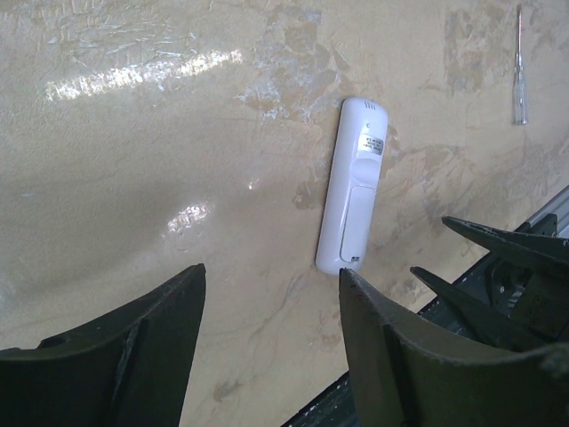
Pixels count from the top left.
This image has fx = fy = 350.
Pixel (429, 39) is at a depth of 0.320 m.
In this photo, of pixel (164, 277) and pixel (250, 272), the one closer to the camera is pixel (164, 277).
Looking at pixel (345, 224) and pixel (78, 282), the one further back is pixel (345, 224).
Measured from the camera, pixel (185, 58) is 0.203 m away.
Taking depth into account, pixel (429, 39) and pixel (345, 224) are 0.198 m apart.
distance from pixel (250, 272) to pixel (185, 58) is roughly 0.147 m
